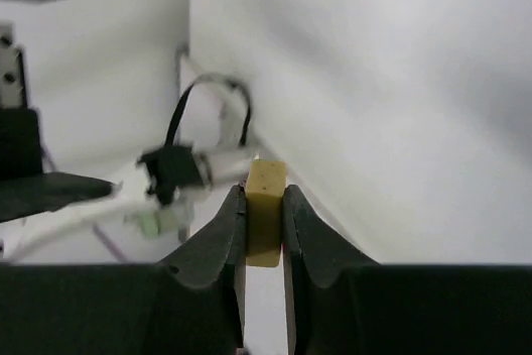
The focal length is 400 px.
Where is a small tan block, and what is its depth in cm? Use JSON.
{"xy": [266, 208], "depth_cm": 12.6}
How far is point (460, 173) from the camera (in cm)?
31.3
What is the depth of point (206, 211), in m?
0.88
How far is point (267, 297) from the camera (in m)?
0.69
